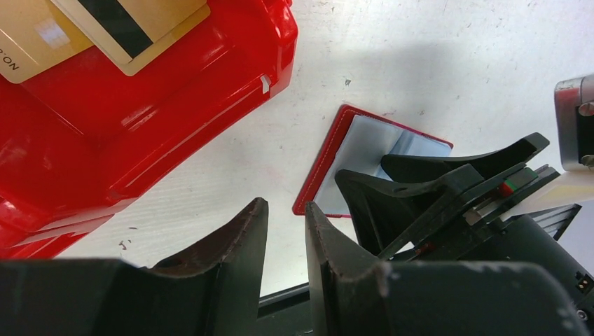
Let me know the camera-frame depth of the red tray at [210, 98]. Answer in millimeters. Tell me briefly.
Roughly 155 millimeters.
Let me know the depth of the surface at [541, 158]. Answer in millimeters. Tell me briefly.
Roughly 428 millimeters.
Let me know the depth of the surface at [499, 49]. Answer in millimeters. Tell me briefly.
Roughly 279 millimeters.
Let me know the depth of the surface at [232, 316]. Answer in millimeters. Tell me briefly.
Roughly 74 millimeters.
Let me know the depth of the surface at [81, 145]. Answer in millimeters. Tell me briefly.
Roughly 161 millimeters.
